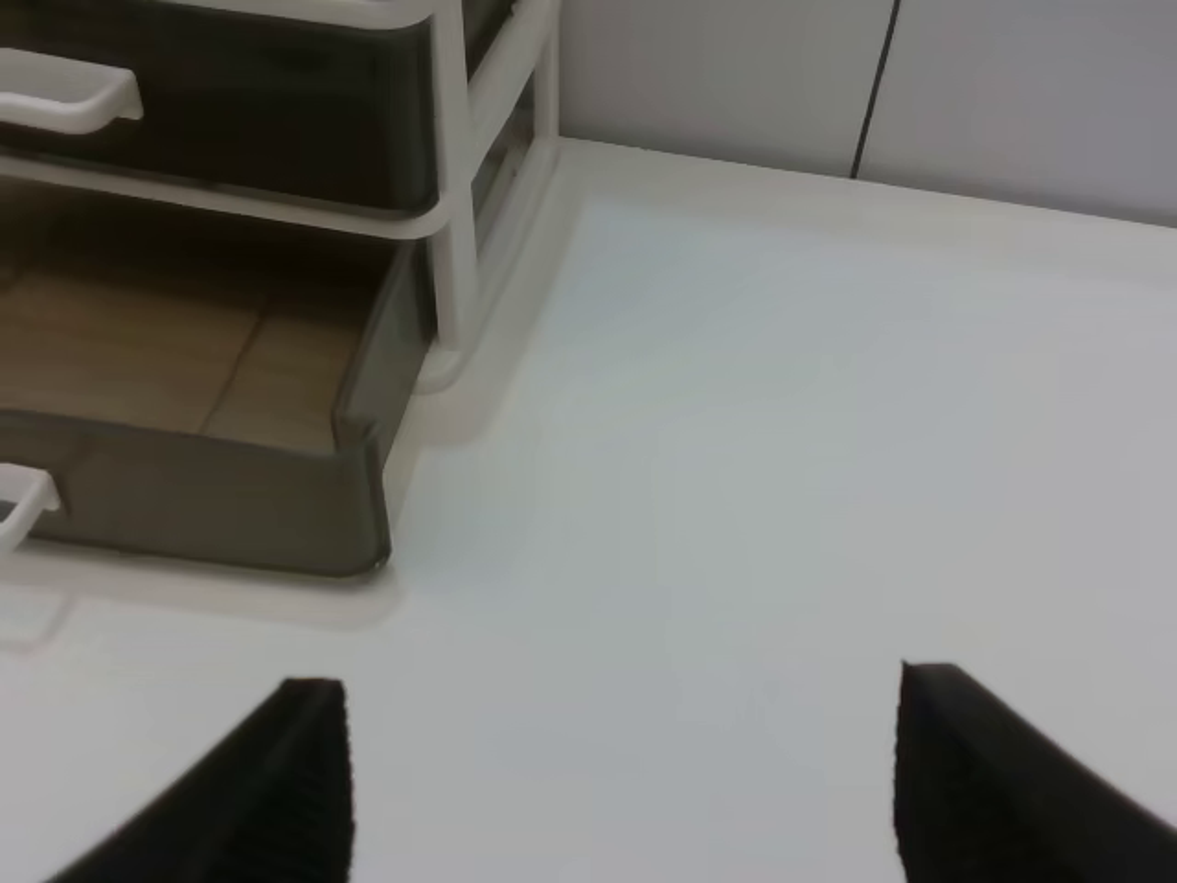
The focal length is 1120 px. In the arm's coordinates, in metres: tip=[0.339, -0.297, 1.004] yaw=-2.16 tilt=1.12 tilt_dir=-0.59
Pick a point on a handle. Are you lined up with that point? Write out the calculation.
Handle: pixel (26, 486)
Going straight down, the gripper lands: below the picture
Gap right in the picture ≈ -0.187 m
Gap up in the picture ≈ 0.195 m
Picture right, in the arm's axes = (cos(yaw), sin(yaw)) = (cos(-2.16), sin(-2.16)) = (-0.556, -0.831)
Picture up, in the arm's axes = (-sin(yaw), cos(yaw)) = (0.831, -0.556)
Move = gap right × picture right + gap up × picture up = -0.187 × (-0.556, -0.831) + 0.195 × (0.831, -0.556) = (0.266, 0.047) m
Goal = tip + move = (0.339, -0.297) + (0.266, 0.047) = (0.605, -0.250) m
Distance to move = √(0.266² + 0.047²) = 0.270 m
Lined up (within 0.02 m)? 0.270 ≥ 0.02, so no
